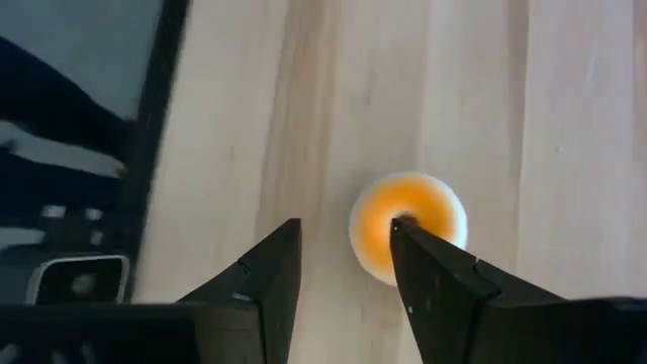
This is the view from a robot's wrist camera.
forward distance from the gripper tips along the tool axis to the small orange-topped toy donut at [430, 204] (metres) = 0.019
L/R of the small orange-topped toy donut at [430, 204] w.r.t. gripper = right
